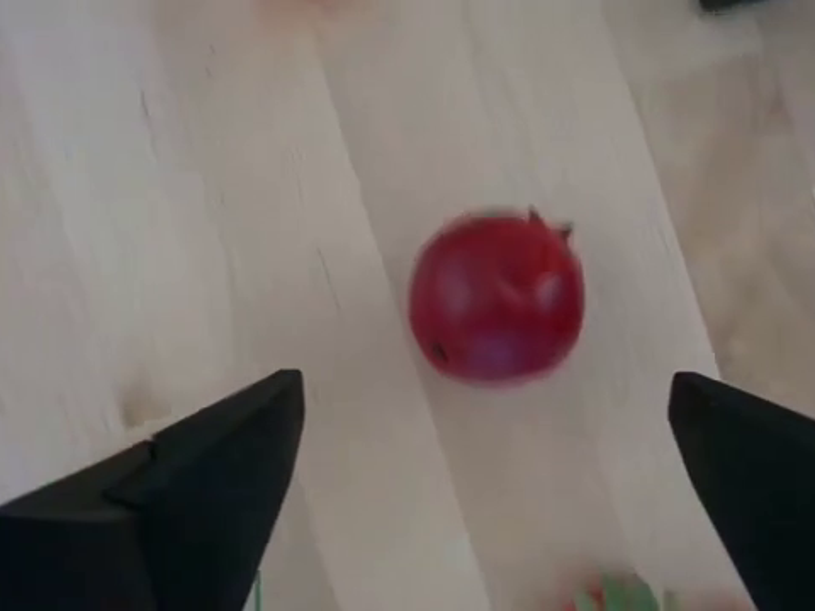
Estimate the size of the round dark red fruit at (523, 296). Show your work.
Actual size ≈ 4.6 cm
Opposite edges: (409, 304), (585, 293)
Apparent size = √((585 - 409)² + (304 - 293)²) = 176 px
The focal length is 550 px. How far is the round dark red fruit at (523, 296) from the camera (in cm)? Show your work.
Depth = focal length × actual size / apparent size = 550 × 4.6 / 176 = 14.4 cm
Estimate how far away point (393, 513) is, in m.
0.176
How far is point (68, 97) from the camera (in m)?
0.175
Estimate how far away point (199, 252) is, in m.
0.176
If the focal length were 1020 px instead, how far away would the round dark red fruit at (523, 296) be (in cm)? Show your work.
Depth = focal length × actual size / apparent size = 1020 × 4.6 / 176 = 26.7 cm
